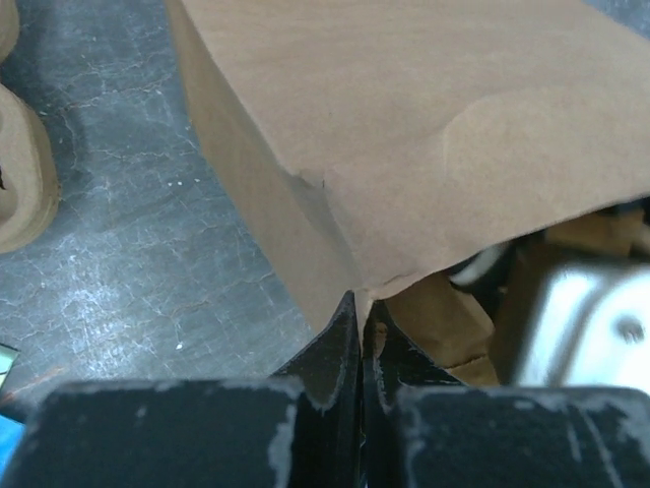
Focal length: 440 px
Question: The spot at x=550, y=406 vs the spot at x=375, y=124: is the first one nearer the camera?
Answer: yes

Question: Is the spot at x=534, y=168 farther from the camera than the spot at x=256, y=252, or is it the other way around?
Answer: spot at x=256, y=252

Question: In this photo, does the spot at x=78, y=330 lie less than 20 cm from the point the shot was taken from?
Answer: no

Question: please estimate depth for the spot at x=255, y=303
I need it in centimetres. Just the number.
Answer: 38.8

